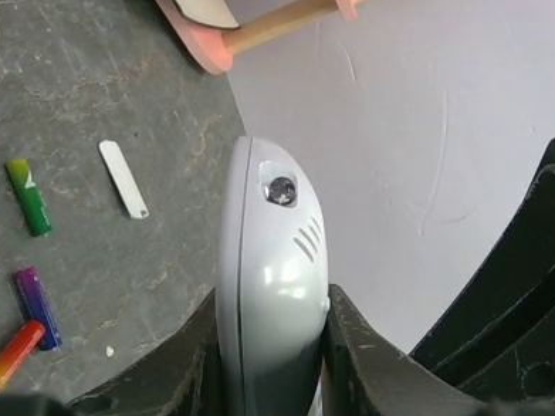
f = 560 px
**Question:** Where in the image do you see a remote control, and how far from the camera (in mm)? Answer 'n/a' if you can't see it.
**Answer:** 267,243, 99 mm

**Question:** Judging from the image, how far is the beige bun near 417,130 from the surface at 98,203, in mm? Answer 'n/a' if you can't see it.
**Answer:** n/a

